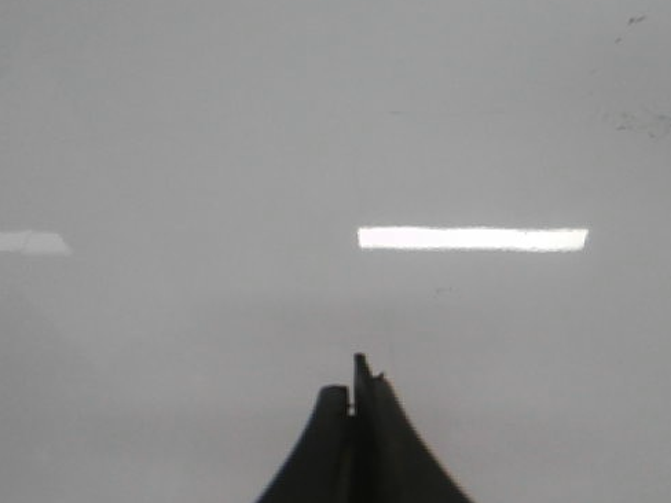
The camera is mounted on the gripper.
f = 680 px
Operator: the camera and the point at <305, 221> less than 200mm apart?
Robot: Nope.
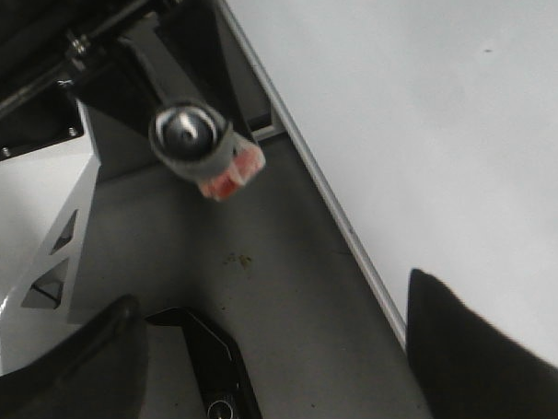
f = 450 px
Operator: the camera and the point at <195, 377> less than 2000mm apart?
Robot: Yep.
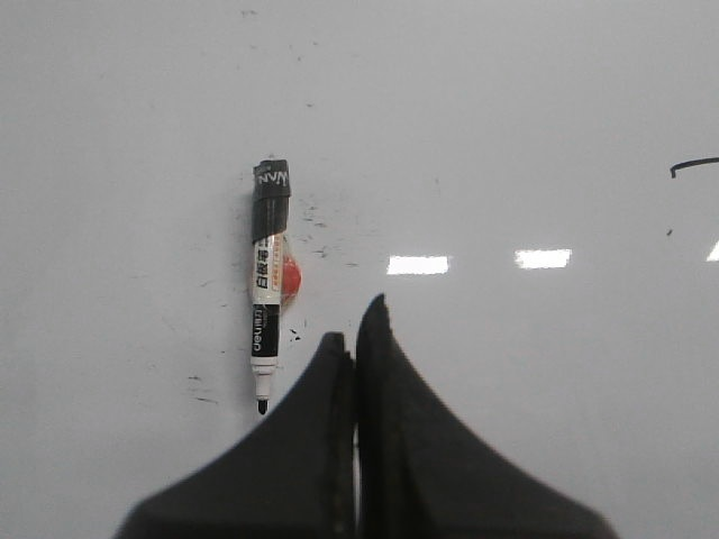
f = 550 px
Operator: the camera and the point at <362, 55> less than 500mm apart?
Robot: Yep.
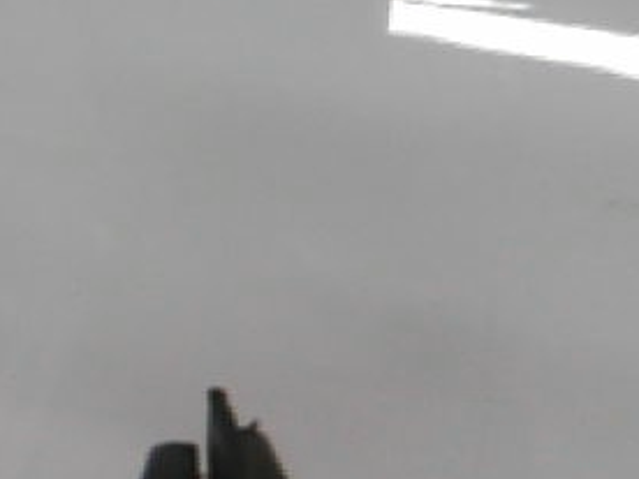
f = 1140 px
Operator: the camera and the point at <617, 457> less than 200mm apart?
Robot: Nope.
